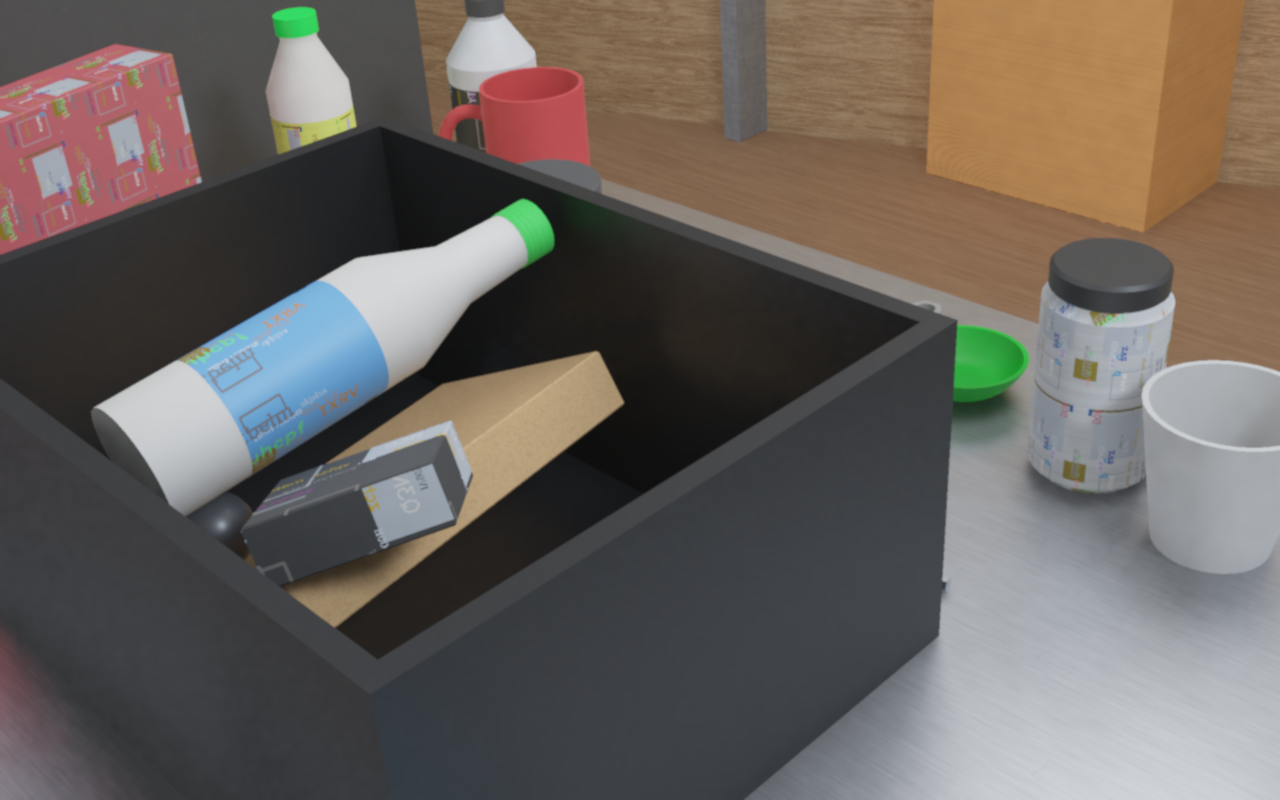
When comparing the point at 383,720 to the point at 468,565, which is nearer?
the point at 383,720

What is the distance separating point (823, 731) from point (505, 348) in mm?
311

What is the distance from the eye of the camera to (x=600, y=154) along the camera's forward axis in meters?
3.483

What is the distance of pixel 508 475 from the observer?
69.7 centimetres

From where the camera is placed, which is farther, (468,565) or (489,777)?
(468,565)

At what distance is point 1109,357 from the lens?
742 mm

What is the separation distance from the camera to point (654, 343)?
0.750 m

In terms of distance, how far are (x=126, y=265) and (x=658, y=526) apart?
390mm

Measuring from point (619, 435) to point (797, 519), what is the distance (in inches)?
9.51

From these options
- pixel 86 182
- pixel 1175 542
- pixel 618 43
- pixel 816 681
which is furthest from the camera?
pixel 618 43

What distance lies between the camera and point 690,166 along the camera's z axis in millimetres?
3388

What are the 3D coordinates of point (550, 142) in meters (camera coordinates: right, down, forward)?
(-0.065, -0.186, 1.067)

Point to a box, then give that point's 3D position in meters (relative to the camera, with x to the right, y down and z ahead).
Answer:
[360,505], at (-0.112, 0.042, 0.591)

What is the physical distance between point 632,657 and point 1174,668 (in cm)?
28.7

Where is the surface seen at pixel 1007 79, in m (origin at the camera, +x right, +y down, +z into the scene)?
(0.751, -0.655, 3.021)

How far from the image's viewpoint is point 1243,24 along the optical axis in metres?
2.966

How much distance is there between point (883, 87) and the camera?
336.6cm

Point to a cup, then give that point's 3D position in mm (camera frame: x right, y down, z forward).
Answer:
[1211, 482], at (268, 39, 695)

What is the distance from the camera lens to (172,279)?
31.08 inches
